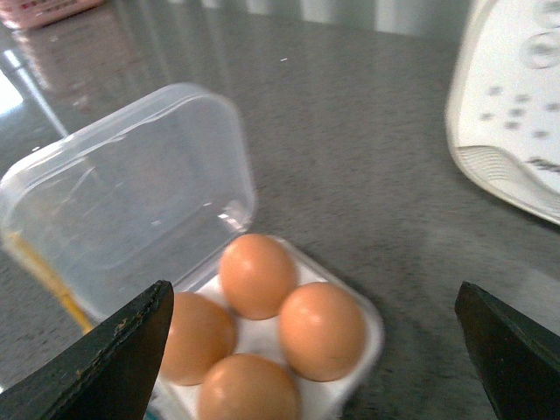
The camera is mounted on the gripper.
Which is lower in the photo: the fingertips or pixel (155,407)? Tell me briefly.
In the photo, pixel (155,407) appears lower than the fingertips.
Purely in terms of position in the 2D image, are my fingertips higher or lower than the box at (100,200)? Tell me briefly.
The fingertips are lower in the 2D image.
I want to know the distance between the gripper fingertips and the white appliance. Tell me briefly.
Looks like 0.169 m.
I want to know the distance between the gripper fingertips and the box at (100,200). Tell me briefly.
Looks like 0.135 m.
